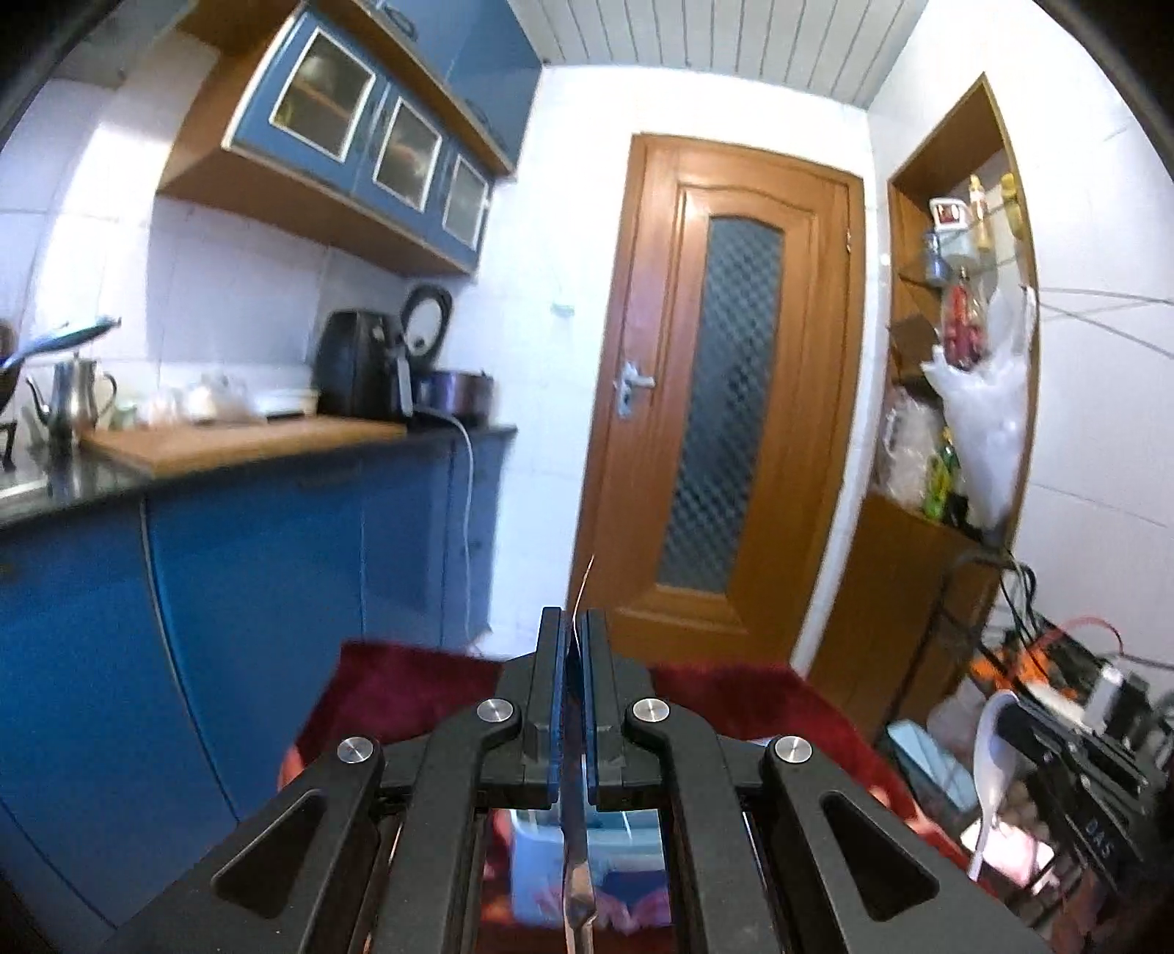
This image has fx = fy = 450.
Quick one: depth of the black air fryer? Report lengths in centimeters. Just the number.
97.2

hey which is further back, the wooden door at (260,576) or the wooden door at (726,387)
wooden door at (726,387)

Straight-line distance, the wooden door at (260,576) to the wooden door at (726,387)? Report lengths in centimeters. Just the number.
134.1

